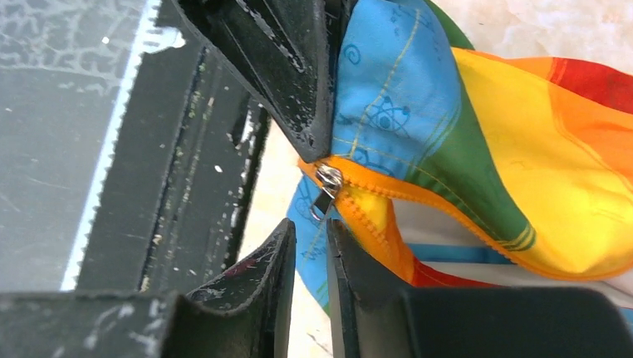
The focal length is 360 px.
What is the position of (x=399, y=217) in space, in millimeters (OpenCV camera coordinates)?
(56, 26, 240)

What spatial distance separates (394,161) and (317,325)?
152 millimetres

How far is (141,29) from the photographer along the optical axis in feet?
0.99

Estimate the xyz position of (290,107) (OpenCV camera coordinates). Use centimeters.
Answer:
(-1.0, -2.8, 13.9)

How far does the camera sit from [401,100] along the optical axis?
0.421 ft

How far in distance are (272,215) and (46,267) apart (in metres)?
0.19

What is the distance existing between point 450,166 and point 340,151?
42mm

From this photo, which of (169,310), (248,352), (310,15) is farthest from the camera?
(310,15)

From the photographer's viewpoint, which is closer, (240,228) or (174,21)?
(240,228)

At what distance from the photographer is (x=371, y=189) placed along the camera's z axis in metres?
0.14

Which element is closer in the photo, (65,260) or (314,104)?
(314,104)

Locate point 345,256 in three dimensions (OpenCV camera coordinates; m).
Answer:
(0.008, 0.022, 0.102)

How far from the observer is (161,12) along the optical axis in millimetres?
300

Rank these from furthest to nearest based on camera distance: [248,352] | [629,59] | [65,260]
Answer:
[65,260]
[629,59]
[248,352]

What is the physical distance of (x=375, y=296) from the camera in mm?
73

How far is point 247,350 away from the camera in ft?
0.20

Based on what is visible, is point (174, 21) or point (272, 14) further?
point (174, 21)

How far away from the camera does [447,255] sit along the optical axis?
227 mm

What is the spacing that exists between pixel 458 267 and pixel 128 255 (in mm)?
235

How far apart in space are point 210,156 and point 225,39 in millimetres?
148

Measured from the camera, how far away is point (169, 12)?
11.77 inches

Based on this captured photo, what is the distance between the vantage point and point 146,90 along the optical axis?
11.44 inches
